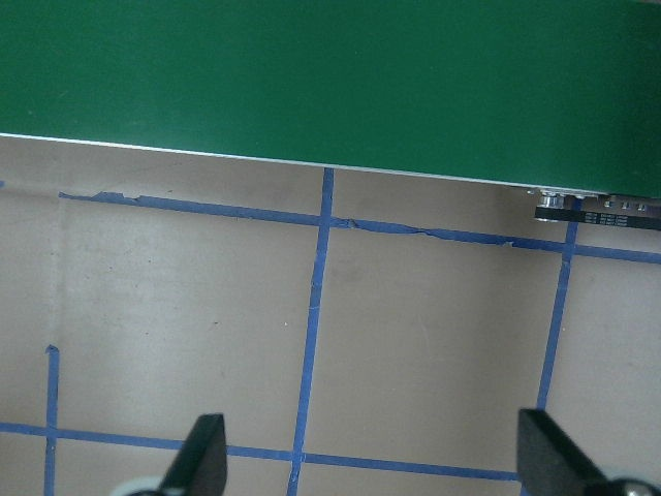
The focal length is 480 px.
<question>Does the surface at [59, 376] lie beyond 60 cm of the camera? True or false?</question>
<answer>False</answer>
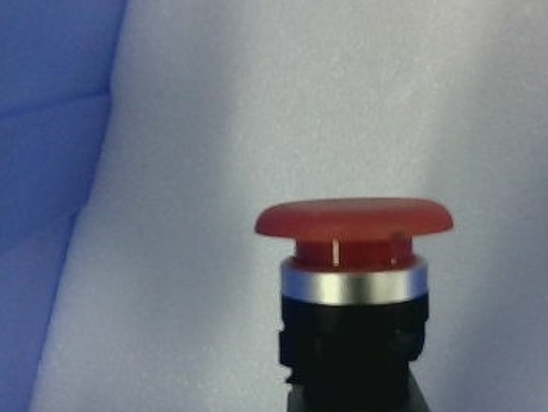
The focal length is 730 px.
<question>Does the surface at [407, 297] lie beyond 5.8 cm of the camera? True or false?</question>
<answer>True</answer>
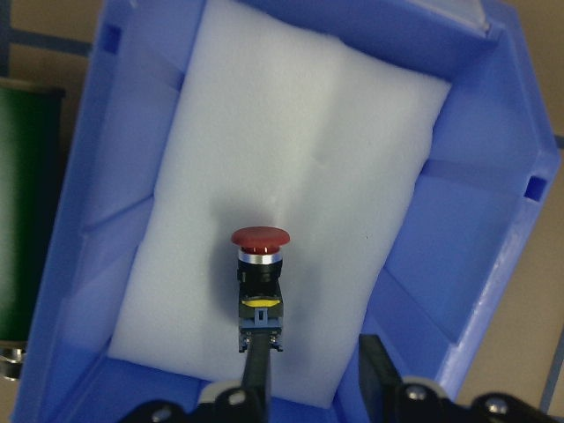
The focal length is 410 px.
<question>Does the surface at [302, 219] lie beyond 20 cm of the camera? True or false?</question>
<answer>True</answer>
